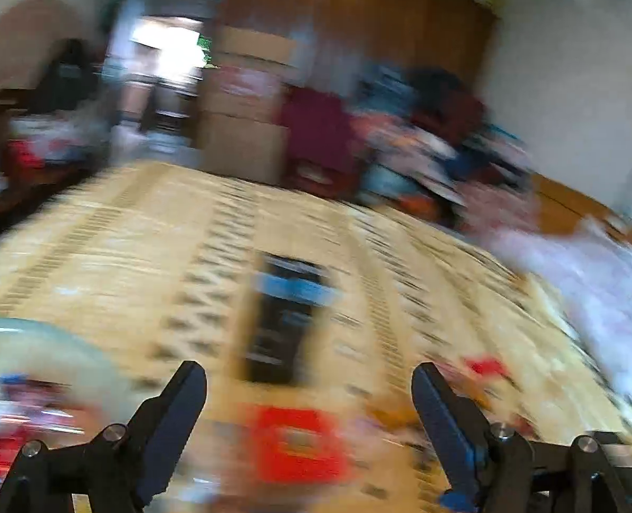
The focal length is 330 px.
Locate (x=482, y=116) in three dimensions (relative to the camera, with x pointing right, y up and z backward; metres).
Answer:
(1.044, 0.898, -1.715)

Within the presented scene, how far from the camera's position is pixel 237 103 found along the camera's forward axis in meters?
1.576

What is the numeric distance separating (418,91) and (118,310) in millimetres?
1919

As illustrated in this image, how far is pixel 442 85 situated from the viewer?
5.672ft

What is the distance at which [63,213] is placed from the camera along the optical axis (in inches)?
26.08

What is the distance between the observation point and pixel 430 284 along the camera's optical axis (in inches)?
38.10

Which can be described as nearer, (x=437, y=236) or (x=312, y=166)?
(x=437, y=236)

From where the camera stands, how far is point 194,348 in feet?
1.559

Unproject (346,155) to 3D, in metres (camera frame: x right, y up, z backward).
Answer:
(0.167, 0.552, -1.703)

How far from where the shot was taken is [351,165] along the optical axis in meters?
1.739

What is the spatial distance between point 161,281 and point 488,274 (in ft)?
3.388

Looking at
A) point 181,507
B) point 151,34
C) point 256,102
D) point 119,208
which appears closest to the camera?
point 181,507

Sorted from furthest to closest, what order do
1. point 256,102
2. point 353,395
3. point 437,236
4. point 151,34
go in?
point 151,34, point 256,102, point 437,236, point 353,395

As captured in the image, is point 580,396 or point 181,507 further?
point 580,396

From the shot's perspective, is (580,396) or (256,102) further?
(256,102)

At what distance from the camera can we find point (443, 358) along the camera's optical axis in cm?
65.5

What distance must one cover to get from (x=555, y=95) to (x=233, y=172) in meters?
1.948

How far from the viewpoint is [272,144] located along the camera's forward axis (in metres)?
1.640

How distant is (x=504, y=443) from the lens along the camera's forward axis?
65 millimetres

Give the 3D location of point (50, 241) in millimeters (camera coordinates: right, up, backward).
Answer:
(-597, 49, -552)

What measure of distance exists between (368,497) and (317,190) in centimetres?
162.2

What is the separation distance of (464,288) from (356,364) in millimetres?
598

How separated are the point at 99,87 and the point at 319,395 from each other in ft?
7.211
